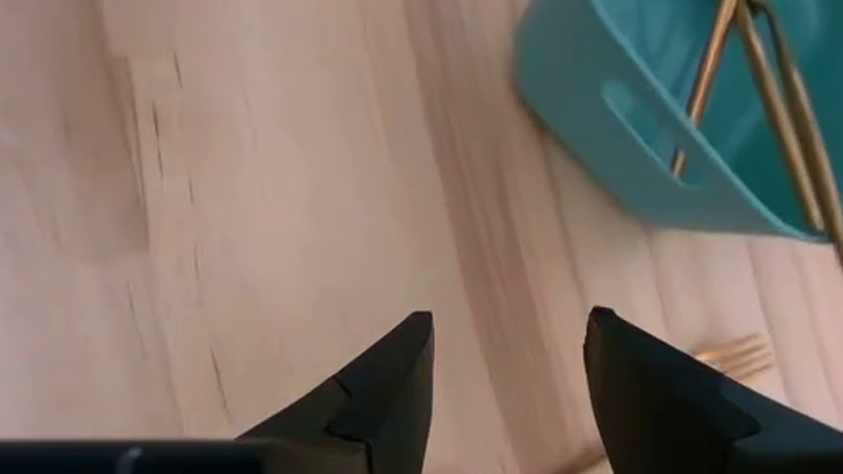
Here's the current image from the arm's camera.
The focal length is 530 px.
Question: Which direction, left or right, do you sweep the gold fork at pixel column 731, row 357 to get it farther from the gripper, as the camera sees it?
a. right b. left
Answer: a

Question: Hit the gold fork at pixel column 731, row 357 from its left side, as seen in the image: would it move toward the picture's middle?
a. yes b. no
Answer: b

